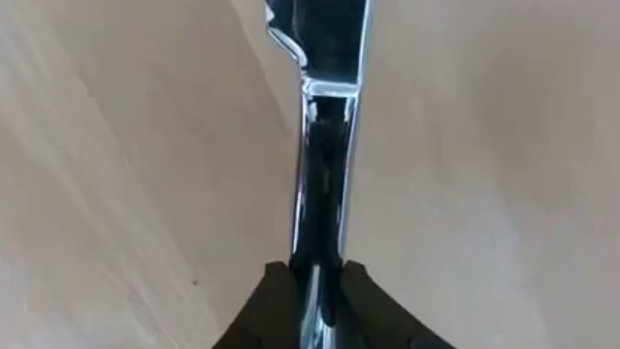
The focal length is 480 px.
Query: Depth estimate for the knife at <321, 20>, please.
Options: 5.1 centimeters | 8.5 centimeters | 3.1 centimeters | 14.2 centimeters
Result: 8.5 centimeters
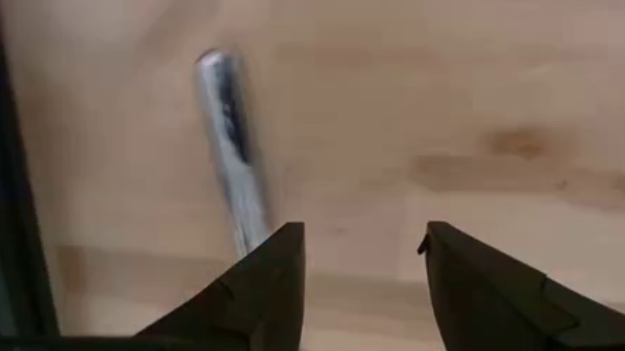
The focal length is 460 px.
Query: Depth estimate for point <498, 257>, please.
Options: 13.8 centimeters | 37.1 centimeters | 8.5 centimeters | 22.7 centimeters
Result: 8.5 centimeters
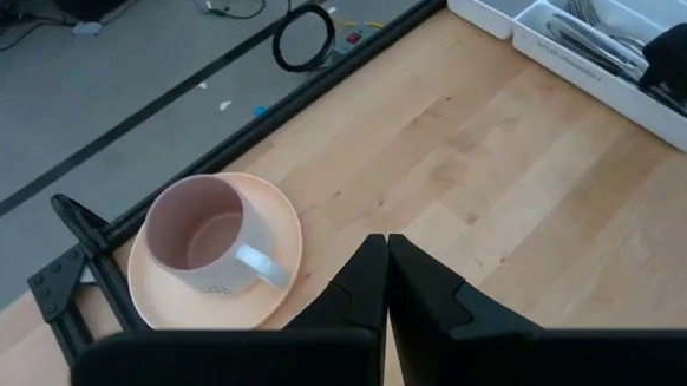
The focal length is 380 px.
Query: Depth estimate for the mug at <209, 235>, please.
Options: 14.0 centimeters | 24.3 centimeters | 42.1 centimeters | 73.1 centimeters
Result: 42.1 centimeters
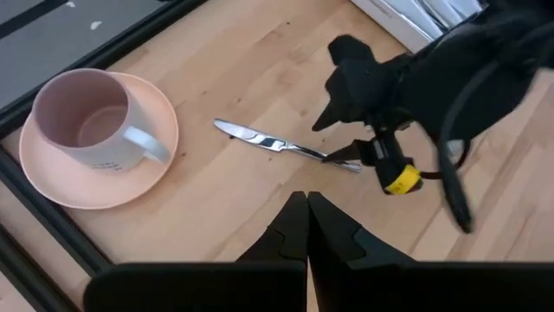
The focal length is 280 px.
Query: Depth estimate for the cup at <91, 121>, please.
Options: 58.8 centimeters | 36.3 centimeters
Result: 36.3 centimeters
